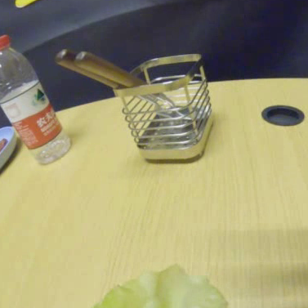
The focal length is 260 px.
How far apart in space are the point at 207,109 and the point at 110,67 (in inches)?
5.58

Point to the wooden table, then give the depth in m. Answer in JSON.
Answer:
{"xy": [189, 212], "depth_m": 0.219}

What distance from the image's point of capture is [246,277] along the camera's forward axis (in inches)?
5.89

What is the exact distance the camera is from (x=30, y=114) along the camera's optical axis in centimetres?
32.9

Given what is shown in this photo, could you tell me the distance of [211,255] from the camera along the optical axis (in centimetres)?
17.4

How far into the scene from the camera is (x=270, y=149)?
26.8 cm

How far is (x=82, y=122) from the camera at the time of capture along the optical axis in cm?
47.7

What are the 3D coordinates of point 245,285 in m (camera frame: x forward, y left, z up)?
(0.144, -0.058, -0.098)

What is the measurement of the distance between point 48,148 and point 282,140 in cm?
31.5

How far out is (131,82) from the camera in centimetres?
23.7

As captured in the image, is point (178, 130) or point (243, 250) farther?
point (178, 130)

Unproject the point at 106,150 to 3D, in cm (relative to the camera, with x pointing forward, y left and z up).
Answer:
(35.8, 6.5, 0.7)

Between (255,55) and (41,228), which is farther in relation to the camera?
(255,55)

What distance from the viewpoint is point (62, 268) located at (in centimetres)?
20.2

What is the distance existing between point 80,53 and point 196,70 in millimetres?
123

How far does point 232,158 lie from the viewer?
0.890ft

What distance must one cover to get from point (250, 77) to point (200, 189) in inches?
17.61

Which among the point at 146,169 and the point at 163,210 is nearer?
the point at 163,210
